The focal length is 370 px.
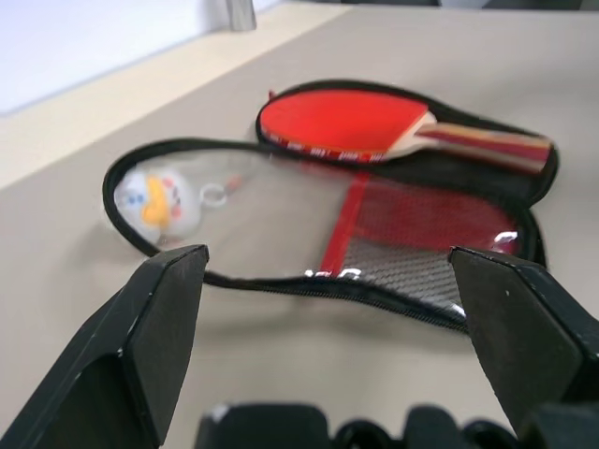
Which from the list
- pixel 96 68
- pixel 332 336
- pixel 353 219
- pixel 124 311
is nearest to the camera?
pixel 124 311

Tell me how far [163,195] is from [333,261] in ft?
0.397

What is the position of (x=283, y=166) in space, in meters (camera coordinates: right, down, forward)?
(-0.015, -0.049, 0.309)

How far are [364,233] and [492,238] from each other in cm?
7.5

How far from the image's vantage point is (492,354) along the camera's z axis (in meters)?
0.081

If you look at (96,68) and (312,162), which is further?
(96,68)

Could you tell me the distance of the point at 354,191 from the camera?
10.51 inches

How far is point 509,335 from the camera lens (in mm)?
75

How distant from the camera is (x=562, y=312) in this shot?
64 mm

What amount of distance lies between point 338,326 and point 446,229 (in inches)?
3.76

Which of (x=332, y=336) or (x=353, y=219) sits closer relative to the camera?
(x=332, y=336)

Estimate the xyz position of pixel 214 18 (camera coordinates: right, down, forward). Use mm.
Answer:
(-163, -394, 691)

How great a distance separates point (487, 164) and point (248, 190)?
18.5 cm

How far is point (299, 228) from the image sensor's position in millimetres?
249

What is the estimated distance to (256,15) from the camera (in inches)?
29.77

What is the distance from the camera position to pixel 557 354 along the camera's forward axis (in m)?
0.062

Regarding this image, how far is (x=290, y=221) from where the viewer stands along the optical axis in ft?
0.839
